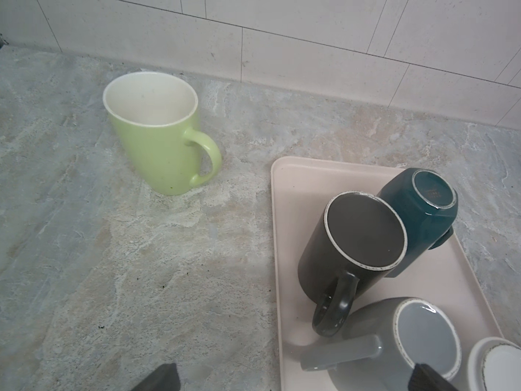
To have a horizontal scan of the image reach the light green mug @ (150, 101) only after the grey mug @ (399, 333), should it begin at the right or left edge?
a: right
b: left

a

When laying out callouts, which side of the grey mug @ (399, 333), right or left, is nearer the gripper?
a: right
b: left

b

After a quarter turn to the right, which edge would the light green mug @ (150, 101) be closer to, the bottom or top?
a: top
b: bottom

a

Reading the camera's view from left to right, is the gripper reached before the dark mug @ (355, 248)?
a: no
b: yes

b

